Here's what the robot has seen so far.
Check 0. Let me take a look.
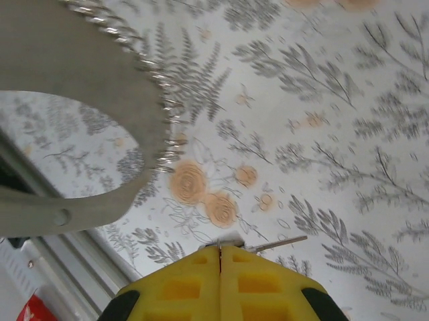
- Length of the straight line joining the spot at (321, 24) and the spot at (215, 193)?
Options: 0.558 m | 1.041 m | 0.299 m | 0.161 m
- 0.161 m
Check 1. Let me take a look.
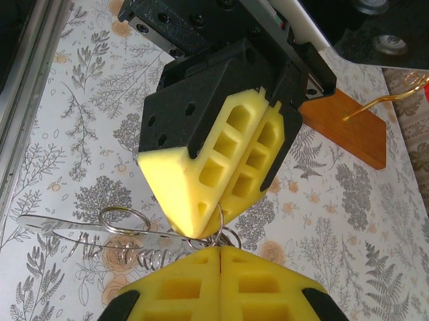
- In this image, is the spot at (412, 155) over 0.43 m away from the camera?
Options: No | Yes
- Yes
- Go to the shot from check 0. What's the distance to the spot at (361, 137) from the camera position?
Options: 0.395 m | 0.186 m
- 0.186 m
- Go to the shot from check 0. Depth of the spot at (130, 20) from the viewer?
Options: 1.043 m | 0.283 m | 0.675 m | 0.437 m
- 0.283 m
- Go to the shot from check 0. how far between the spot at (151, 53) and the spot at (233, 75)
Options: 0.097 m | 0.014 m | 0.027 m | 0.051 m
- 0.097 m
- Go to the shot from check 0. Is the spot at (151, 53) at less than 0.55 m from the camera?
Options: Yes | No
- Yes
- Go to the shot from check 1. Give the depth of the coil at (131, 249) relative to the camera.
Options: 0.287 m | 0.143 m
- 0.287 m
